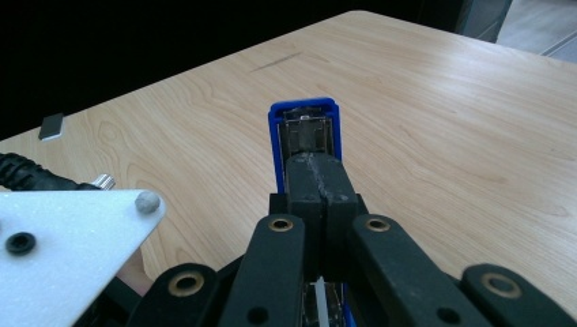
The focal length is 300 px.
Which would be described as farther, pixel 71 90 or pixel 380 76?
pixel 71 90

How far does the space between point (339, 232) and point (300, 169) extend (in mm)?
26

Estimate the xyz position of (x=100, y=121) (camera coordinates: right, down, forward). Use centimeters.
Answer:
(-21.6, -4.7, 33.8)

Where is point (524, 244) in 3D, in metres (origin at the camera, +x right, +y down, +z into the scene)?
(0.154, 0.053, 0.191)

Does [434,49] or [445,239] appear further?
[434,49]

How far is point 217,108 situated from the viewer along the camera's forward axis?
337 millimetres

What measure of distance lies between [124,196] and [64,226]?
1.4 centimetres

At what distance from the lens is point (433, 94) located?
1.063 ft

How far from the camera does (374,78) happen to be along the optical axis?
1.174 ft

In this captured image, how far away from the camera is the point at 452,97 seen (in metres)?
0.317

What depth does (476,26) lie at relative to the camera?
1364 millimetres

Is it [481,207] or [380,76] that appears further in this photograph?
[380,76]

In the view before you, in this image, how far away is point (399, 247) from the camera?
0.064m

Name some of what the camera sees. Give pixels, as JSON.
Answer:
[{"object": "lid", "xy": [304, 119]}]

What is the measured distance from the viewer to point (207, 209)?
23.3 centimetres

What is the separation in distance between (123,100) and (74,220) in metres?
0.359

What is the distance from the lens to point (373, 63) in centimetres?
38.7

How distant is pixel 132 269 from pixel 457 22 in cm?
145.8
